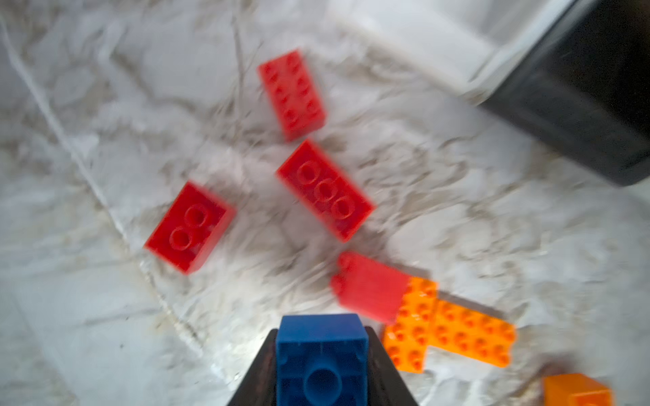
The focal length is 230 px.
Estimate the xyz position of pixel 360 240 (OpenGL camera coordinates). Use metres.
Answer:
(0.031, -0.019, -0.175)

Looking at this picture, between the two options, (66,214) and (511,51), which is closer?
(511,51)

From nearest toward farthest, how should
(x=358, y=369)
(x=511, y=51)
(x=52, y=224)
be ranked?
(x=358, y=369)
(x=511, y=51)
(x=52, y=224)

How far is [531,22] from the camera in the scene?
0.412 feet

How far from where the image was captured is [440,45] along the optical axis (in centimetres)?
14.5

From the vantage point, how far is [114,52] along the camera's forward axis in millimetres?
165

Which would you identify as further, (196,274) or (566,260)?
(566,260)

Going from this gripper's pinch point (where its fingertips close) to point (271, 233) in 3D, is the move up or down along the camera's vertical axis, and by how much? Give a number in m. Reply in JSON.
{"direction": "up", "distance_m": 0.037}

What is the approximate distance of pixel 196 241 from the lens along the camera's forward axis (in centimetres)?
14.5

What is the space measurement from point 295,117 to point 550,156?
21.3cm

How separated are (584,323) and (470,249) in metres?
0.115

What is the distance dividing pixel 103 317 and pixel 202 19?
0.215m

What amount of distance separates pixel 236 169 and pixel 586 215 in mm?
289

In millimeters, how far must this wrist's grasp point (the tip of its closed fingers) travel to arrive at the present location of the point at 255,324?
90

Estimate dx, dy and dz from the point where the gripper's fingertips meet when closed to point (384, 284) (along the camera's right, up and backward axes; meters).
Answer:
(0.041, 0.009, -0.050)

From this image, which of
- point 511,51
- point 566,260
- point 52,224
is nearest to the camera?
point 511,51

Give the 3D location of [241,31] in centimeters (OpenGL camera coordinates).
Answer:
(-6.1, 13.0, -17.3)

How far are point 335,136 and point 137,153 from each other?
5.73 inches

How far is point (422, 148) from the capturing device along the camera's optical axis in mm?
182

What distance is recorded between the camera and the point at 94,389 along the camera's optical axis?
15.7cm

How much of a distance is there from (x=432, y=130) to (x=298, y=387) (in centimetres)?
18.6

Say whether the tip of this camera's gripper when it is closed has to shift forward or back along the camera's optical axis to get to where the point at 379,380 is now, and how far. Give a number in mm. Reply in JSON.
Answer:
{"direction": "back", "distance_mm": 28}

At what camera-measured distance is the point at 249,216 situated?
16.9cm

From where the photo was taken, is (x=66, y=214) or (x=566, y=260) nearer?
(x=66, y=214)

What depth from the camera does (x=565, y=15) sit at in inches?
4.72

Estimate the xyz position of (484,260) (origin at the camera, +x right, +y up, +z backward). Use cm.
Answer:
(13.2, -3.4, -18.2)

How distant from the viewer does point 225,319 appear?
6.51 inches
